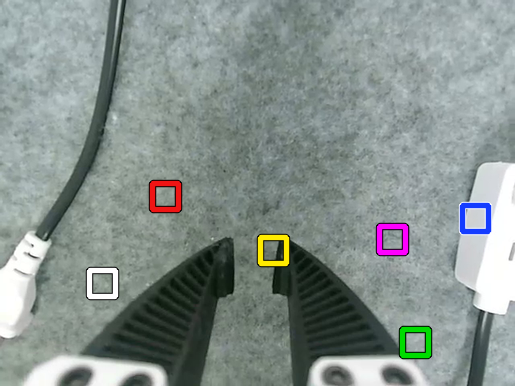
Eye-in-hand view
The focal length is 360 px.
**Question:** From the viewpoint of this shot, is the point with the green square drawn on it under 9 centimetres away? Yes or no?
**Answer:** no

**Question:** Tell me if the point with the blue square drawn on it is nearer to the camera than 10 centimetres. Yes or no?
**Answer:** no

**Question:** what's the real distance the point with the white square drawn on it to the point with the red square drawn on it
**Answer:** approx. 4.4 centimetres

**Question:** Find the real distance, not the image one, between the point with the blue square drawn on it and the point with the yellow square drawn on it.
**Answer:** approx. 8.0 centimetres

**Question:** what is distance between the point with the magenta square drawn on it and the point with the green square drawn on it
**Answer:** approx. 4.5 centimetres

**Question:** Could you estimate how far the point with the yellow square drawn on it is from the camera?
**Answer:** approx. 15.0 centimetres

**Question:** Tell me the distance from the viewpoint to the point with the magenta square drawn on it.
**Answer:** approx. 15.1 centimetres

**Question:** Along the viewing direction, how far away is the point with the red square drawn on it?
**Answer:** approx. 14.8 centimetres

